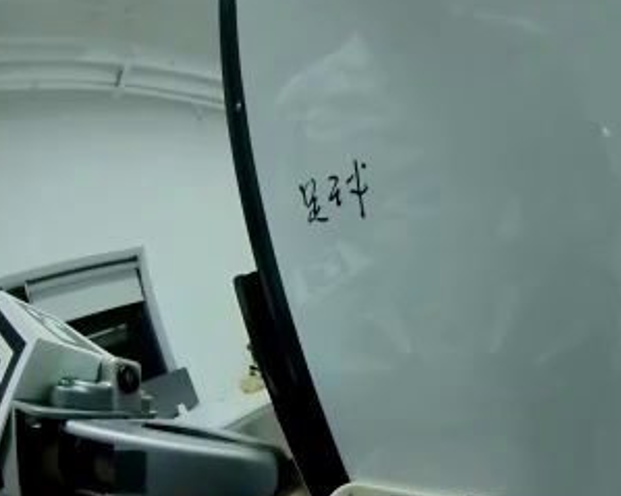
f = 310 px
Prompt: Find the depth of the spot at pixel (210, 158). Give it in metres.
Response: About 2.676 m

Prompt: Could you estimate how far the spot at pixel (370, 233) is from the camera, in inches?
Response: About 6.6 in

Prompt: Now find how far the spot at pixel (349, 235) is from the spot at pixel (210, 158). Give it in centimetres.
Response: About 271.6 cm

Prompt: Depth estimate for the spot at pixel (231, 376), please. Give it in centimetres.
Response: About 219.6 cm

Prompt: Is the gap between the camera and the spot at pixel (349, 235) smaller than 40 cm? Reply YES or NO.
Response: YES

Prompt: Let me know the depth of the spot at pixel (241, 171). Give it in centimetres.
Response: About 24.0 cm

